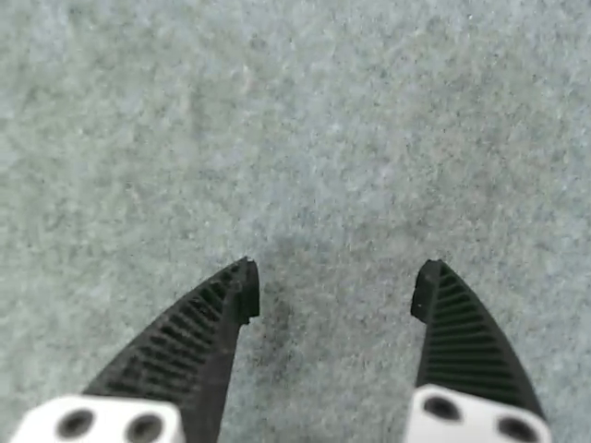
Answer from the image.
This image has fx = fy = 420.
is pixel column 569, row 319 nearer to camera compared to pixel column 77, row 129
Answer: No
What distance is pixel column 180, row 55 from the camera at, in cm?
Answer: From where the picture was taken, pixel column 180, row 55 is about 13.5 centimetres away.
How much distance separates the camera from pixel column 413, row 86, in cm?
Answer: In this image, the depth of pixel column 413, row 86 is roughly 14.7 centimetres.
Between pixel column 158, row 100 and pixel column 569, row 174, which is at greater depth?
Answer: Between pixel column 158, row 100 and pixel column 569, row 174, the more distant from the lens is pixel column 569, row 174.
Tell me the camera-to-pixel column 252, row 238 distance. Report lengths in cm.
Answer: In camera coordinates, pixel column 252, row 238 has a depth of 13.6 centimetres.
